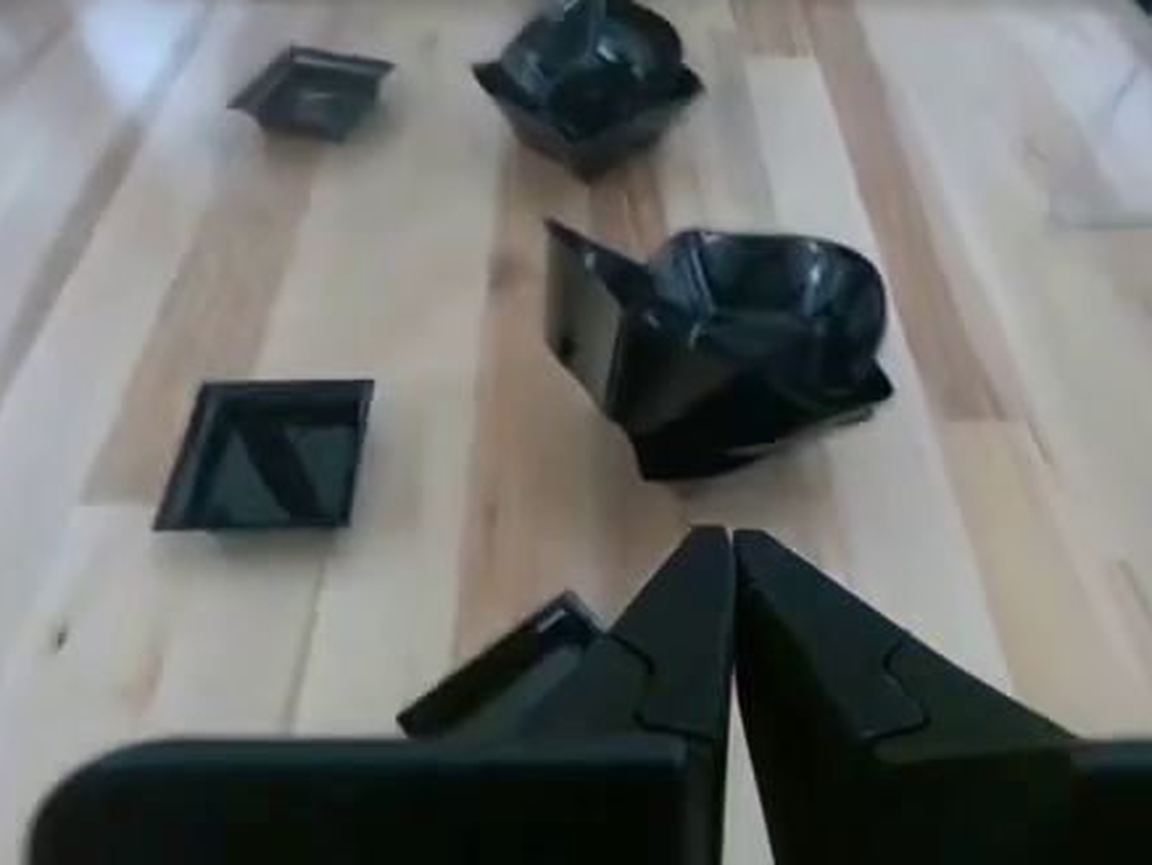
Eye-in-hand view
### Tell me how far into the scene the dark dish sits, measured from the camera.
0.411 m

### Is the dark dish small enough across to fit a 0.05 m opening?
no

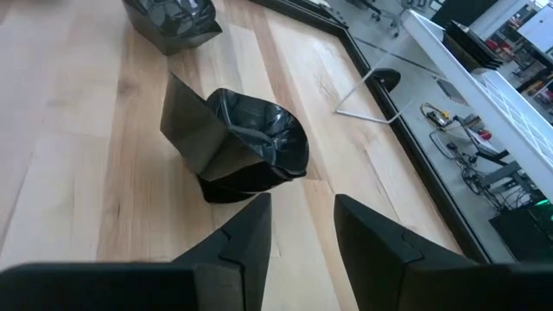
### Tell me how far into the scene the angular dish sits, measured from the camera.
0.159 m

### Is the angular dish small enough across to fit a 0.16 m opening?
yes

